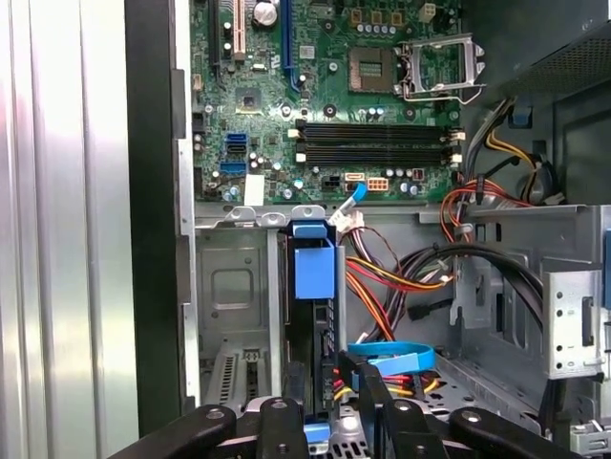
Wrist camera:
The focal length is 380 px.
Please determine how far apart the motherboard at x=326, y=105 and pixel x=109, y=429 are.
about 13.6 inches
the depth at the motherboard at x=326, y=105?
about 13.1 inches
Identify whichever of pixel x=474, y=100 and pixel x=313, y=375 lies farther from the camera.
pixel x=474, y=100
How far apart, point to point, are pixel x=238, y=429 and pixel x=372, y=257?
about 9.2 inches
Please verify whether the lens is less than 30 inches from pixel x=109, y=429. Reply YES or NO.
YES
